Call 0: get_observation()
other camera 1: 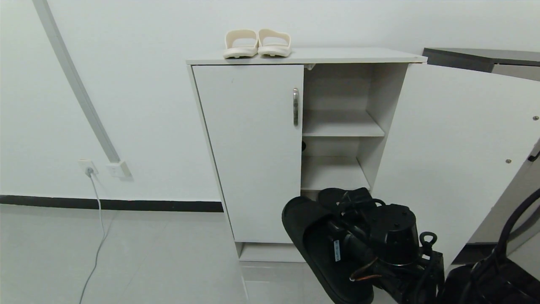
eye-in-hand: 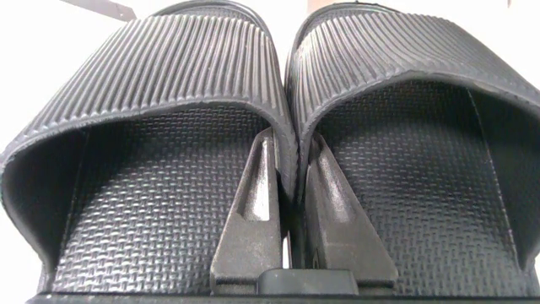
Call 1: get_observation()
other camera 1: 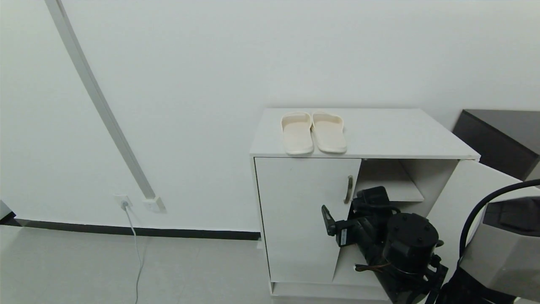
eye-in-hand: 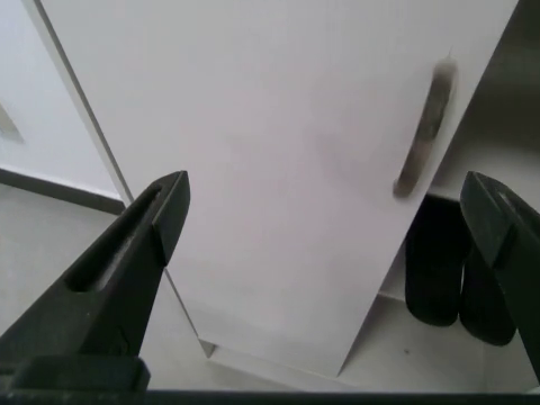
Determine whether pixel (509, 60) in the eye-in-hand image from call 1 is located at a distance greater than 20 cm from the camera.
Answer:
yes
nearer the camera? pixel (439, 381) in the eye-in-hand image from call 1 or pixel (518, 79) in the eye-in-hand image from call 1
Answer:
pixel (518, 79) in the eye-in-hand image from call 1
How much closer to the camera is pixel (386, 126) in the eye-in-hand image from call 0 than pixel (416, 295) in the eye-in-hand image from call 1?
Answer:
33.3 cm
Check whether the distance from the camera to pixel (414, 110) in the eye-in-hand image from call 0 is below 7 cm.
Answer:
no
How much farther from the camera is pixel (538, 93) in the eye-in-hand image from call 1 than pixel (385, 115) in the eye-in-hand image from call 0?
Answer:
20.9 cm
